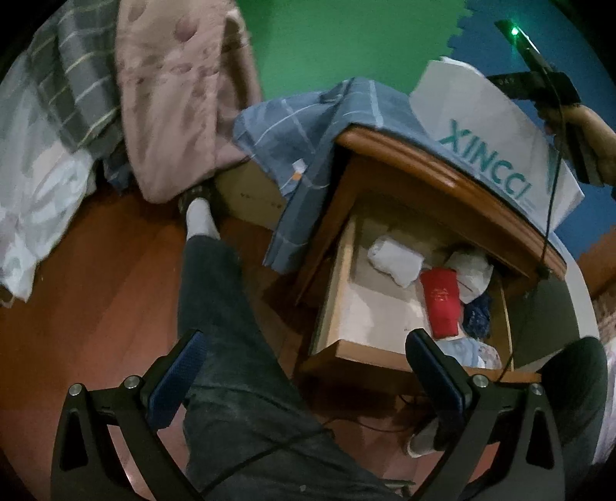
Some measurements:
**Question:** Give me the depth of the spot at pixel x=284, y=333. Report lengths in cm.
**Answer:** 54.5 centimetres

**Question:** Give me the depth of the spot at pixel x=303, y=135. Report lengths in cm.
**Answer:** 45.6 centimetres

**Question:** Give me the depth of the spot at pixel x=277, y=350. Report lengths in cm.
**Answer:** 52.0 centimetres

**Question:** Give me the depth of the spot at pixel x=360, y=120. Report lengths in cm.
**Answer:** 19.0 centimetres

